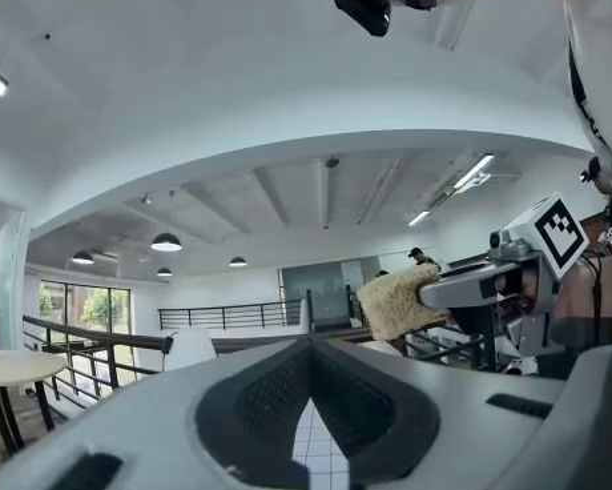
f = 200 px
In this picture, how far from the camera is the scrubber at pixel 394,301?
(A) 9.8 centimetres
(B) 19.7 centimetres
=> (B) 19.7 centimetres
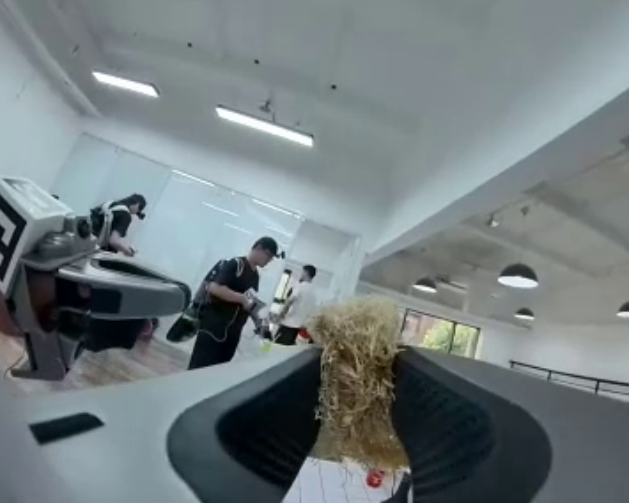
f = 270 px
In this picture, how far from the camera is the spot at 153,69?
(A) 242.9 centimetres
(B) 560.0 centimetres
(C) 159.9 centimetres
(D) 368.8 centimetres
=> (D) 368.8 centimetres
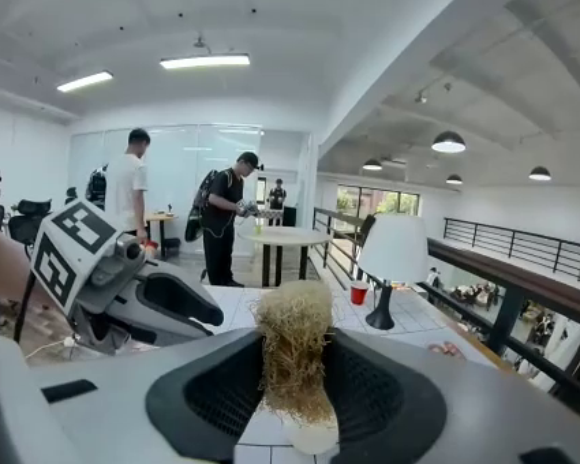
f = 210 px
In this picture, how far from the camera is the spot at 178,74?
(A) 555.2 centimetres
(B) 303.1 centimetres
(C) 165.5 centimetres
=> (B) 303.1 centimetres
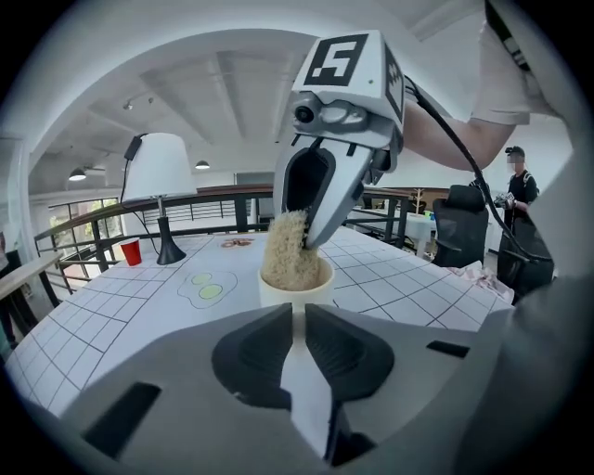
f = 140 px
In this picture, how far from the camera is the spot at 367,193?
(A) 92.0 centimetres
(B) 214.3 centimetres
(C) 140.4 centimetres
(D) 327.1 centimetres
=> (A) 92.0 centimetres
